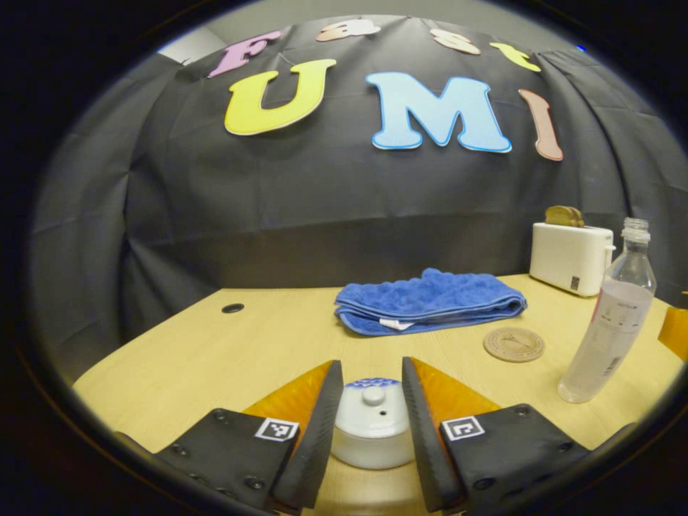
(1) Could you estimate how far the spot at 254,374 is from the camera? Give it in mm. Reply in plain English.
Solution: Relative to the camera, the spot at 254,374 sits at a depth of 264 mm.
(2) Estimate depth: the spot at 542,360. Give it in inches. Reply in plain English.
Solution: The camera is separated from the spot at 542,360 by 7.4 in.
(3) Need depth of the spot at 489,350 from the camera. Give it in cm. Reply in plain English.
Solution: Looking through the camera, the spot at 489,350 is about 24.8 cm away.
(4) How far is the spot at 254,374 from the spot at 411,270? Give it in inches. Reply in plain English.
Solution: Measured point to point, the spot at 254,374 and the spot at 411,270 are 18.0 in apart.
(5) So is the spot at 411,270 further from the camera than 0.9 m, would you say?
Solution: Nope
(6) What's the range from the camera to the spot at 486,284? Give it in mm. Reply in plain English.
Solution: The spot at 486,284 sits 410 mm from the camera.
